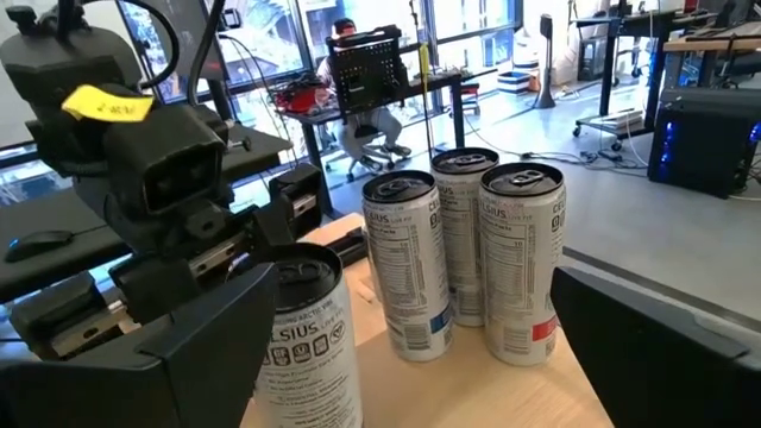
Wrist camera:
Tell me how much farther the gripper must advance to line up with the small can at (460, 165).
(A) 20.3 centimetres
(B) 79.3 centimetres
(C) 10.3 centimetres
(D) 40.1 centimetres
A
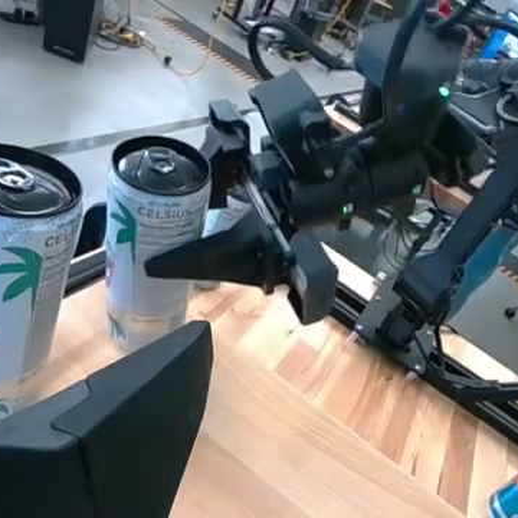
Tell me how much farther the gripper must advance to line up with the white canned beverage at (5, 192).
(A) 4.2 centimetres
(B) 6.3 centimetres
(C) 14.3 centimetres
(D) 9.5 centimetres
D
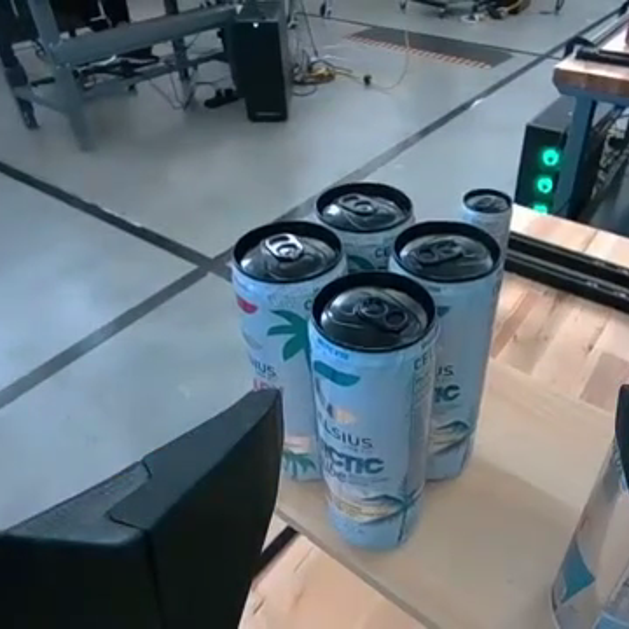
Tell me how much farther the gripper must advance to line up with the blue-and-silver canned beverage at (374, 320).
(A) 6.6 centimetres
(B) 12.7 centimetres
B
